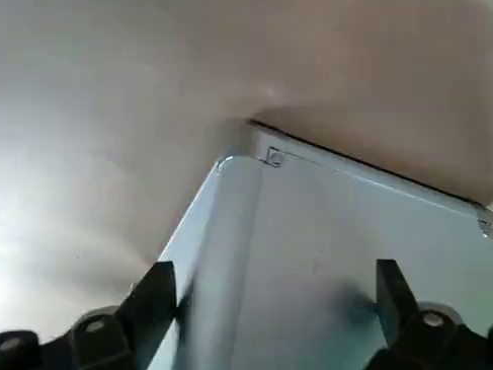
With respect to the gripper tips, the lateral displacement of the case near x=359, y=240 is 33 mm to the right.
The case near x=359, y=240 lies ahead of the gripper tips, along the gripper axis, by 7 mm.
